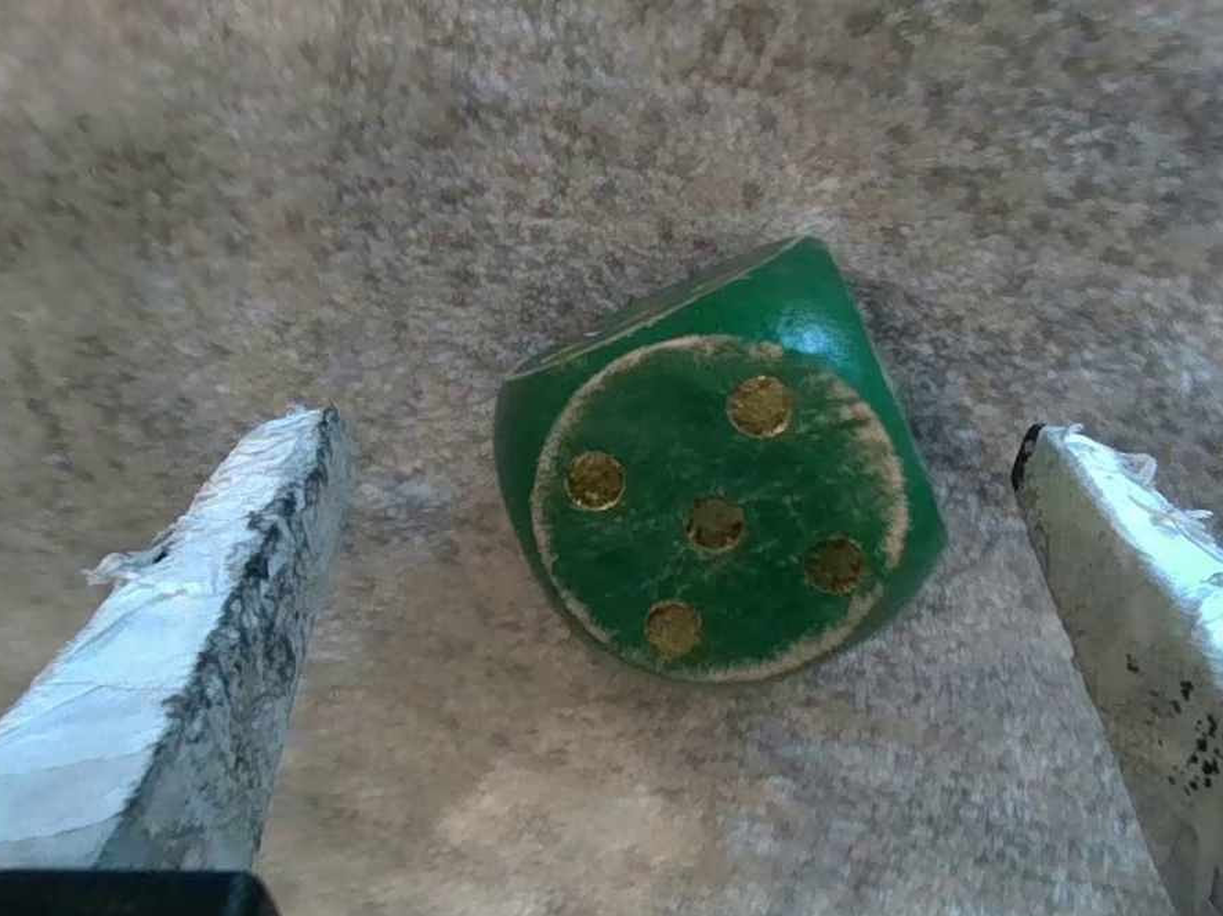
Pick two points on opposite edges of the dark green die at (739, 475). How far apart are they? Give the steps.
Physical span ≈ 5.0 cm
Edge pixels: (532, 566), (898, 406)
Apparent span = sqrt((898 - 532)^2 + (566 - 406)^2) = 399 px
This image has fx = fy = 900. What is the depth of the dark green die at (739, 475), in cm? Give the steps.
Distance from the camera = focal length * physical span / apparent span = 900 * 5.0 / 399 = 11.3 cm
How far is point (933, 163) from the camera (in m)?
0.141
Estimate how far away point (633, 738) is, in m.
0.186
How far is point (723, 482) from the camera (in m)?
0.110
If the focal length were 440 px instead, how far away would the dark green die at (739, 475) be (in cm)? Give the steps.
Distance from the camera = focal length * physical span / apparent span = 440 * 5.0 / 399 = 5.5 cm
